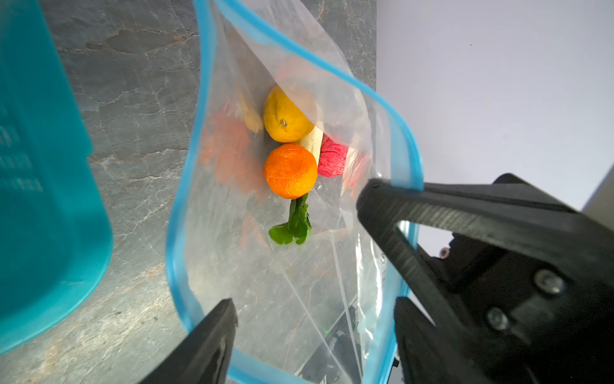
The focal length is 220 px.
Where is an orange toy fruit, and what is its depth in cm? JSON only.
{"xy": [291, 167], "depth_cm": 23.2}
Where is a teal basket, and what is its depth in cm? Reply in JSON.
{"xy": [56, 239], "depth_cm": 9.1}
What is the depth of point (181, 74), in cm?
20.9
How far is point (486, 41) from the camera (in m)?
0.446
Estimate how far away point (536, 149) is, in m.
0.438
